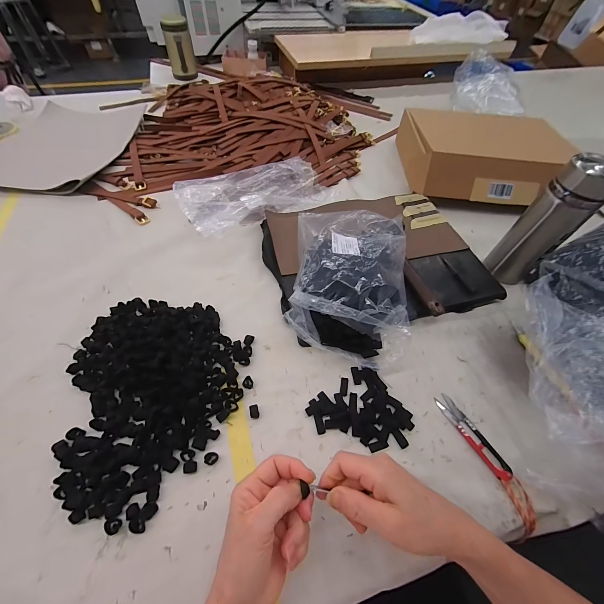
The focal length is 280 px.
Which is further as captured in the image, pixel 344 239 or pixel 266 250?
pixel 266 250

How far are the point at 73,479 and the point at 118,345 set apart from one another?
0.154 metres

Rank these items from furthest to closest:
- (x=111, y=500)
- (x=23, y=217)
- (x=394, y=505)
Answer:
(x=23, y=217) > (x=111, y=500) > (x=394, y=505)

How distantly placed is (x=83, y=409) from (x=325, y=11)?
1744 mm

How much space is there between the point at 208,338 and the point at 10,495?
24.6cm

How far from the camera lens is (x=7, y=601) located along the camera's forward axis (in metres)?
0.248

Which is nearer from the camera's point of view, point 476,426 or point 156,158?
point 476,426

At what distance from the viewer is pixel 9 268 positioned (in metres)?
0.462

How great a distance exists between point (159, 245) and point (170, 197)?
12.2 cm

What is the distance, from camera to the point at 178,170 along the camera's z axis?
0.635 metres

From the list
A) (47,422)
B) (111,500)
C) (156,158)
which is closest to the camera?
(111,500)

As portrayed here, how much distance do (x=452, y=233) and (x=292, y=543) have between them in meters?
0.538

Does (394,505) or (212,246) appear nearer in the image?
(394,505)

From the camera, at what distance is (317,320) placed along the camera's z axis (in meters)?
0.388

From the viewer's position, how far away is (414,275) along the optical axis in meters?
0.446

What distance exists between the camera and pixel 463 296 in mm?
449

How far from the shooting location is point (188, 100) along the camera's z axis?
31.97 inches

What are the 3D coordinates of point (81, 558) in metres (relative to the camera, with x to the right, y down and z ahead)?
(-0.209, 0.243, 0.266)

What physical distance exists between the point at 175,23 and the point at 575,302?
1.317m

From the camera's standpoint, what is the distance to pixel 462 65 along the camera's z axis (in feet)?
3.095

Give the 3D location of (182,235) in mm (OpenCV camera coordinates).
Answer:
(-220, -122, 517)

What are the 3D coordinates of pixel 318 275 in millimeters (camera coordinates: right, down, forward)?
(22, -35, 369)

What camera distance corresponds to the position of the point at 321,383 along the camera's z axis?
37.4 centimetres
